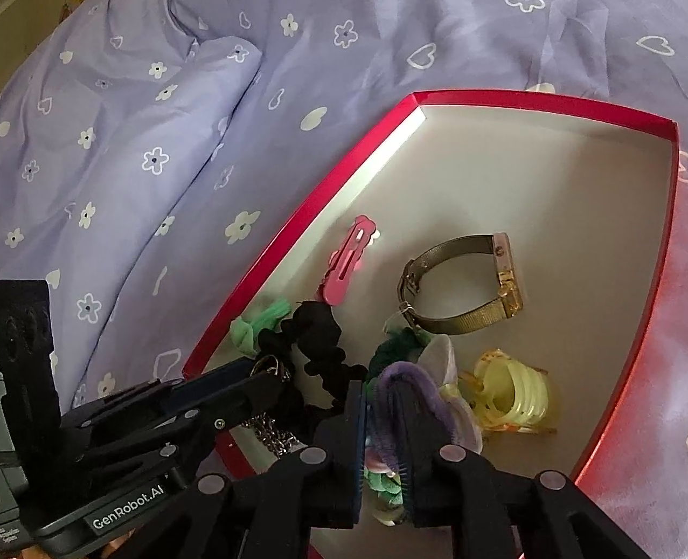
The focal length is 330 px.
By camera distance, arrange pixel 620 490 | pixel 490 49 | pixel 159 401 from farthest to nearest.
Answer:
pixel 490 49, pixel 159 401, pixel 620 490

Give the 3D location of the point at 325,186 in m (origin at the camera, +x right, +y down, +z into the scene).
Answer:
(-0.014, -0.067, 0.232)

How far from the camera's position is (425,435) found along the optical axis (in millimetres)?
85

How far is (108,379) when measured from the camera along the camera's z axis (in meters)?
0.319

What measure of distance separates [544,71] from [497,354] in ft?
0.844

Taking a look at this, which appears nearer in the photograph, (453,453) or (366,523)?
(453,453)

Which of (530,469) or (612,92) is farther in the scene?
(612,92)

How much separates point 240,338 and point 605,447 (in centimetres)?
18.7

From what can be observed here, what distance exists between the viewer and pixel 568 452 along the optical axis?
0.087m

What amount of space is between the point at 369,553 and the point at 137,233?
507 mm

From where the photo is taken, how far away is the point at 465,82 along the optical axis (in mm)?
248

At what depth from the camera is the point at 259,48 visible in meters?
0.497

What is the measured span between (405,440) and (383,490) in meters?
0.044

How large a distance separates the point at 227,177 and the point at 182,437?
36.8 centimetres

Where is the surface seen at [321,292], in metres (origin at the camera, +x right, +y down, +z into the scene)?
(-0.013, 0.007, 0.190)

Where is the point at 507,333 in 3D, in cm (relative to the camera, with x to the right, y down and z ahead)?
(7.1, 2.3, 13.0)

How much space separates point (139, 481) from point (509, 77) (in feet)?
1.161

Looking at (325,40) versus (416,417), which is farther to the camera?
(325,40)

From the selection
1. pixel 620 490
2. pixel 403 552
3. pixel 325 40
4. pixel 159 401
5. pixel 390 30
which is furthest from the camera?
pixel 325 40

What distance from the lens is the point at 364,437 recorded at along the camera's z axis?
91mm

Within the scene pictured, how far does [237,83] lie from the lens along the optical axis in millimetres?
497

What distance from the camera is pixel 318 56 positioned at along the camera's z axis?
39.8 centimetres

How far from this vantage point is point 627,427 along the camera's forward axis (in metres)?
0.077
